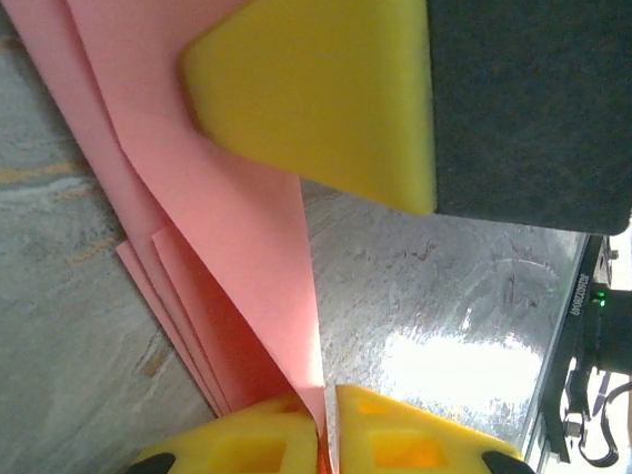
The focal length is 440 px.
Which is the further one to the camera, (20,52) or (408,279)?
(408,279)

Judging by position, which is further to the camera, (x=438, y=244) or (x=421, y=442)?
(x=438, y=244)

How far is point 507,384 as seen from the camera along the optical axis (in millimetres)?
211

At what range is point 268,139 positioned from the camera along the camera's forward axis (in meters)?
0.07

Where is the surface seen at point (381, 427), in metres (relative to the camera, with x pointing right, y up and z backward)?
(0.011, -0.031, -0.070)

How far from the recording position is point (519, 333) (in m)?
0.22

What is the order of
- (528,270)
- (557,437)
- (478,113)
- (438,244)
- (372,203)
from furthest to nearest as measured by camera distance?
(557,437)
(528,270)
(438,244)
(372,203)
(478,113)

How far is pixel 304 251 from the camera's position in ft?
0.30

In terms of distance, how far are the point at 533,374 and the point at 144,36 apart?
0.26 meters

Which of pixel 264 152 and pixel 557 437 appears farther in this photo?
pixel 557 437

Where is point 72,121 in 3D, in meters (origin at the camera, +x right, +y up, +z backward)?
(-0.034, 0.016, -0.062)

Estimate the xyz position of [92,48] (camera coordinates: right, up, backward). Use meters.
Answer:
(-0.031, 0.026, -0.061)

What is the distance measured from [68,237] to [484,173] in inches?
2.32

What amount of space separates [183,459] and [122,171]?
43 millimetres

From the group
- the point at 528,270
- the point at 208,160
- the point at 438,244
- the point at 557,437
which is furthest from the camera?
the point at 557,437

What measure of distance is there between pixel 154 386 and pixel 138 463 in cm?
1.4

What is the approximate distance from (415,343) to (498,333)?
0.259 feet

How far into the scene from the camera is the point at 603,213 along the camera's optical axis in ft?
0.20

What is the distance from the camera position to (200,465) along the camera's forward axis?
6.0cm

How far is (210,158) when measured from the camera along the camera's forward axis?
75 mm

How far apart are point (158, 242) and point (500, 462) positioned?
6.0cm

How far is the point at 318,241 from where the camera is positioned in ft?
0.34

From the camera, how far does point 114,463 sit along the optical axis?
0.224ft
